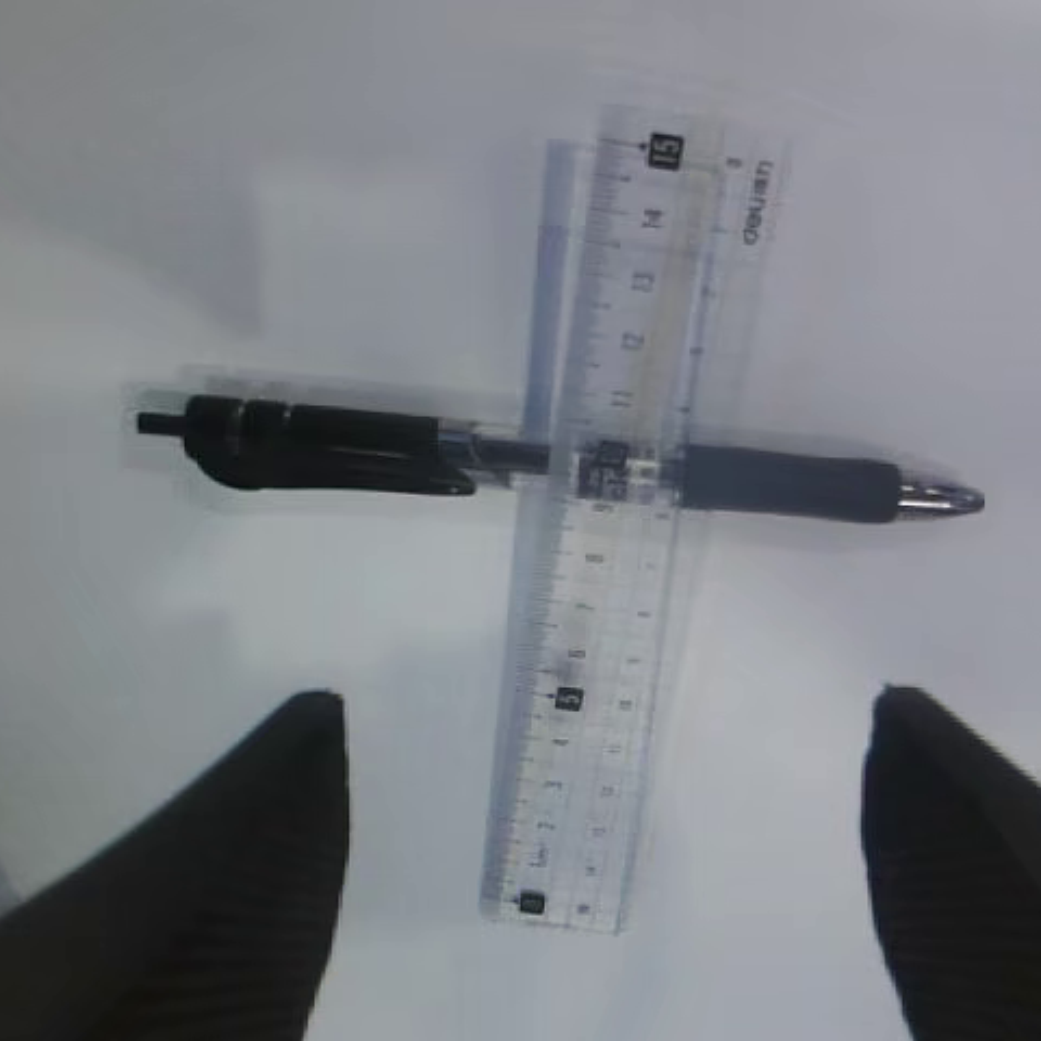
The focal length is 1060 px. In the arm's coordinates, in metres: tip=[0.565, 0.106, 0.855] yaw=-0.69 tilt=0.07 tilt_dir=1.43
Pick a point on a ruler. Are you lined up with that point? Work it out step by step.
Ruler: pixel (619, 545)
Spot straight below the gripper: (617, 537)
Offset right in the picture ~ 0.000 m
Offset up in the picture ~ -0.001 m
Picture right, in the arm's axes = (cos(yaw), sin(yaw)) = (cos(-0.69), sin(-0.69)) = (0.771, -0.637)
Picture up, in the arm's axes = (-sin(yaw), cos(yaw)) = (0.637, 0.771)
Move = offset right * picture right + offset up * picture up = 0.000 * (0.771, -0.637) + (-0.001) * (0.637, 0.771) = (-0.001, -0.001) m
Goal = tip + move = (0.565, 0.106) + (-0.001, -0.001) = (0.564, 0.105) m
Length of the move = sqrt((-0.001)**2 + (-0.001)**2) = 0.001 m
Lined up (within 0.02 m)? 0.001 < 0.02, so yes
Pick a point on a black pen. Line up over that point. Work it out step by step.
Black pen: pixel (545, 460)
Spot straight below the gripper: (617, 537)
Offset right in the picture ~ -0.014 m
Offset up in the picture ~ 0.015 m
Picture right, in the arm's axes = (cos(yaw), sin(yaw)) = (cos(-0.69), sin(-0.69)) = (0.771, -0.637)
Picture up, in the arm's axes = (-sin(yaw), cos(yaw)) = (0.637, 0.771)
Move = offset right * picture right + offset up * picture up = -0.014 * (0.771, -0.637) + 0.015 * (0.637, 0.771) = (-0.001, 0.020) m
Goal = tip + move = (0.565, 0.106) + (-0.001, 0.020) = (0.564, 0.126) m
Length of the move = sqrt((-0.001)**2 + 0.020**2) = 0.02002 m
Already lined up (within 0.02 m)? 0.02002 >= 0.02, so no
